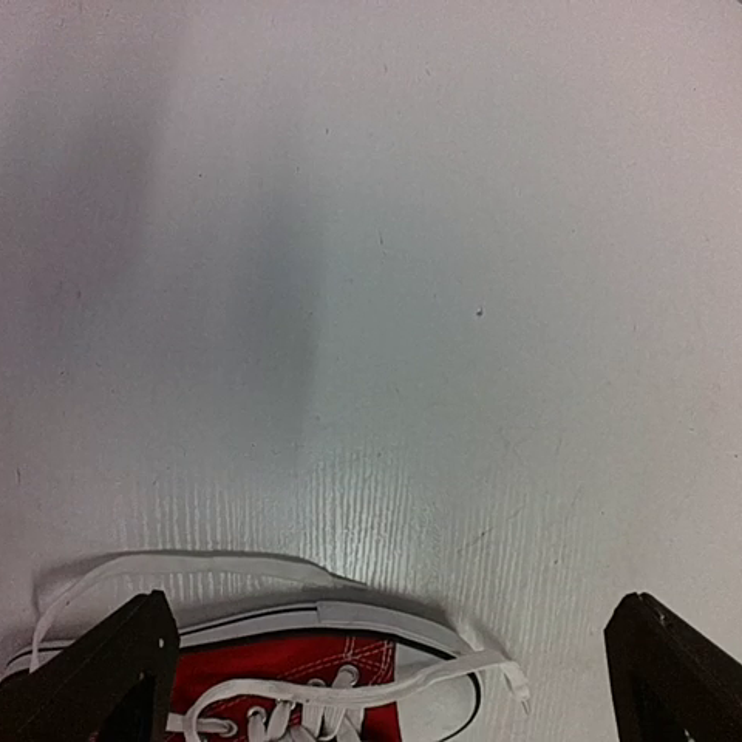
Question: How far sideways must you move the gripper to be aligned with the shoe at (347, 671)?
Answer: Left 2.4 centimetres

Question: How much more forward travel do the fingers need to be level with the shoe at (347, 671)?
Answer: Roughly 6.7 centimetres

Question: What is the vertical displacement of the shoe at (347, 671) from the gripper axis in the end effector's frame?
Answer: Down 13.0 centimetres

